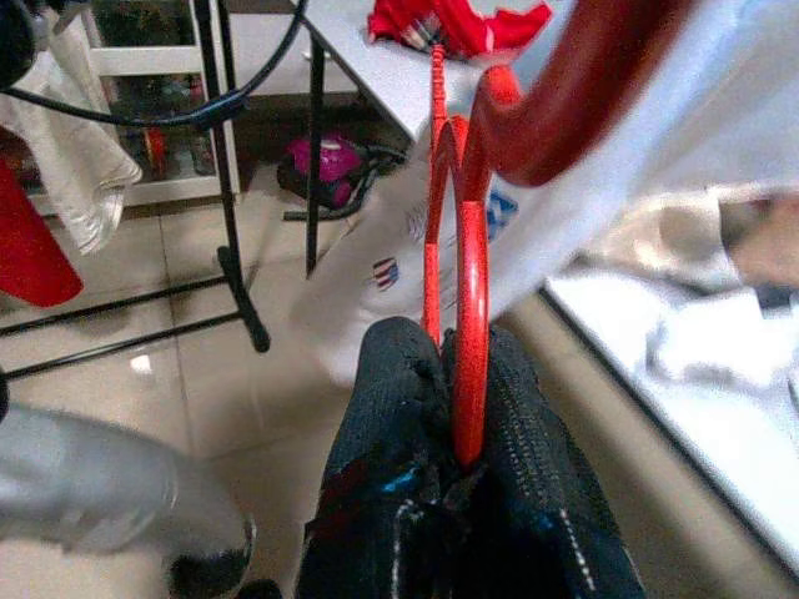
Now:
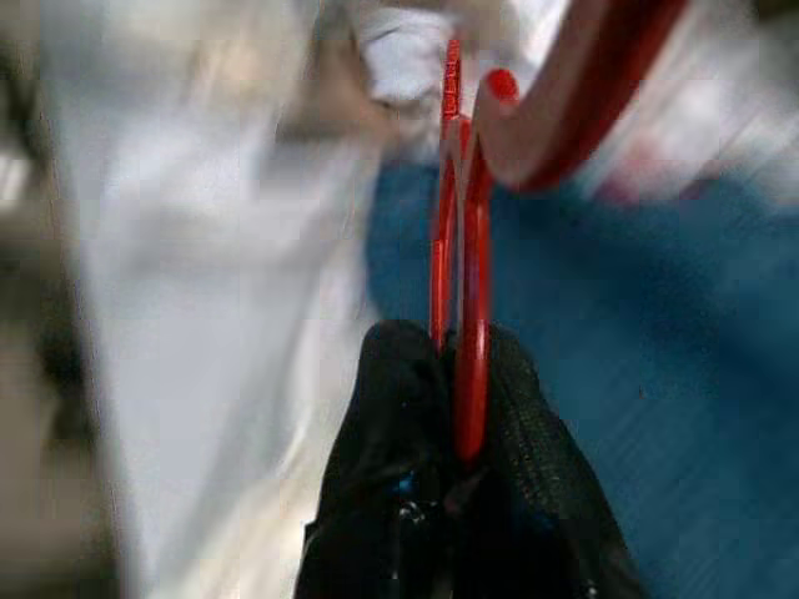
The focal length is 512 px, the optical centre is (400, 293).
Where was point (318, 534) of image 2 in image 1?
on the gripper
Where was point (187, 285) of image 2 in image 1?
[746, 406]
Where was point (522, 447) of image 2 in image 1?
on the gripper
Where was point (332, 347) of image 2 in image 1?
out of view
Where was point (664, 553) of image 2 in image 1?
out of view
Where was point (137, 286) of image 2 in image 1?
[715, 409]
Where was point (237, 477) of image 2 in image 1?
out of view
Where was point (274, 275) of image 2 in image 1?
out of view
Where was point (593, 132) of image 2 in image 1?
on the gripper
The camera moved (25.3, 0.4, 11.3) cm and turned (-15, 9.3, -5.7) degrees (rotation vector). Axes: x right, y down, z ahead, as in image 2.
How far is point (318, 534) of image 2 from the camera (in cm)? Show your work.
Match in image 1: it moves with the camera, so can't triangulate
Depth ≈ 6.0 cm
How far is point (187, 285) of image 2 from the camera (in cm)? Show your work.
Match in image 1: (746, 406)
Lens distortion: small
Corrected for the turn = (746, 406) rotated by (15, -9.3, 5.7) degrees = (623, 292)
Disparity in x = 623 − 187 = 436 px
Pixels from centre = 623 − 400 = 223 px
Depth = (focal length × move right − pixels from centre × move ahead) / disparity = (512 × 25.3 − 223 × 11.3) / 436 = (12953.6 − 2519.9) / 436 = 10433.7 / 436 = 23.9 cm
